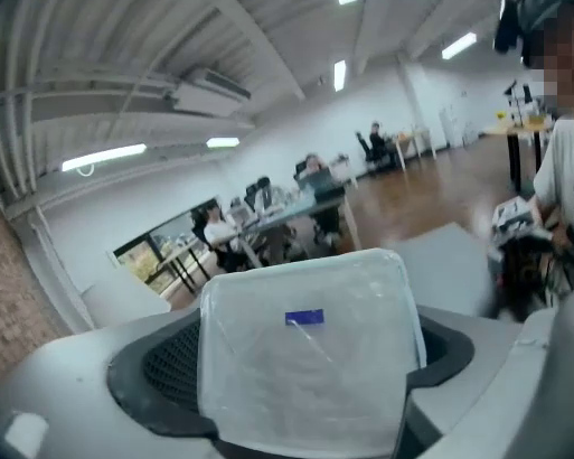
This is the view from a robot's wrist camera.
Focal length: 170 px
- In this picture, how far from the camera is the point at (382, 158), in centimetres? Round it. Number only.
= 348
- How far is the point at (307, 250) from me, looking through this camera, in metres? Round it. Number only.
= 2.25
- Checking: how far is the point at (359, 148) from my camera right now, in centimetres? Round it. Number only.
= 369
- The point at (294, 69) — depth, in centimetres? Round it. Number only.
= 240
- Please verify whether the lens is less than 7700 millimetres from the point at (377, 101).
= Yes
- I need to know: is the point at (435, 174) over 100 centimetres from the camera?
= Yes
